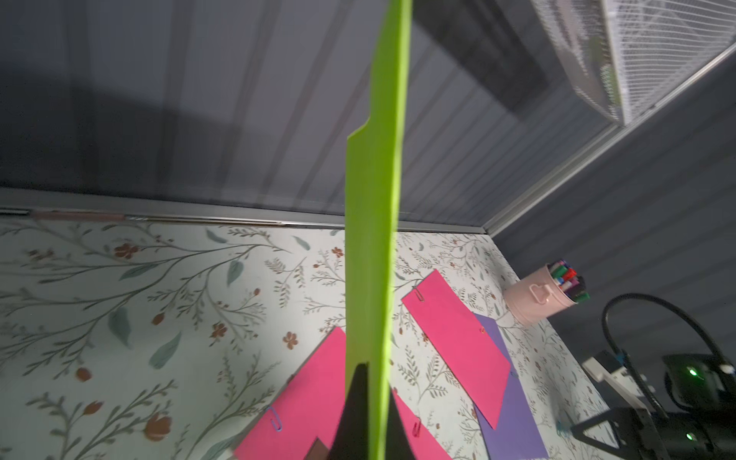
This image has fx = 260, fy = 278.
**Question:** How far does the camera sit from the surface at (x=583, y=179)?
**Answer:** 71.4 centimetres

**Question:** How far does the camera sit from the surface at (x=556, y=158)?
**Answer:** 68.5 centimetres

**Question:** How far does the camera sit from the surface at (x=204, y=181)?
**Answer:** 32.0 centimetres

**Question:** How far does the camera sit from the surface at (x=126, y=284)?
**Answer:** 22.8 centimetres

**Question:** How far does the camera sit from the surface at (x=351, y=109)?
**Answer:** 32.4 centimetres

